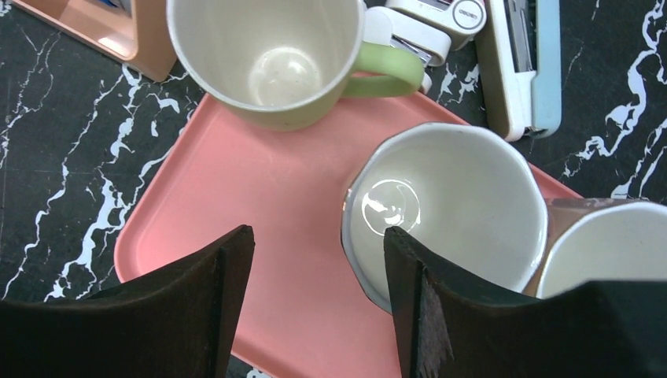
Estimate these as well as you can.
Along the horizontal axis, is the gripper to the left of the peach organizer at x=112, y=38? No
To bring the pink tray at x=246, y=175 into line with the stationary gripper, toward which side of the picture should it be moved? Right
When the peach organizer at x=112, y=38 is moved to the pink tray at x=246, y=175, is the motion up or down in the image? Down
Is it true that advancing the gripper 30 cm would make its fingertips undershoot the peach organizer at x=112, y=38? No
